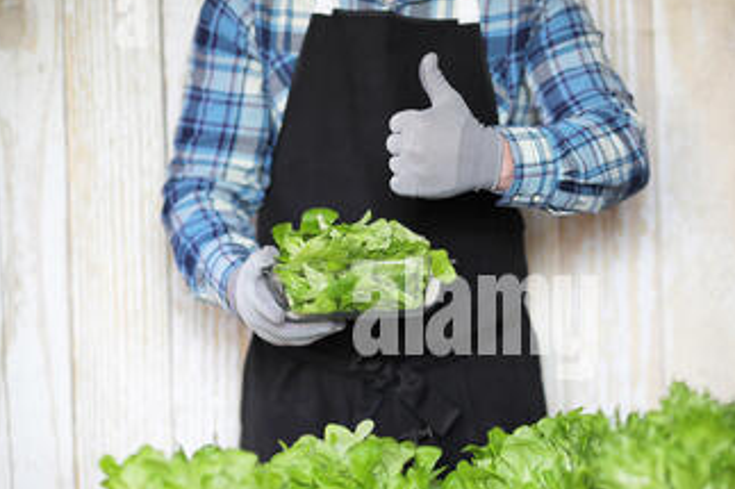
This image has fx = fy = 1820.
Q1. Estimate how far from the lens the gray glove at (442, 144) is.
A1. ~2.12m

Q2. Estimate how far from the lens the black apron at (356, 185) is.
A2. ~2.30m

Q3. Is the gray glove at (442, 144)'s width under 0.19m? (Y/N)
A3. Y

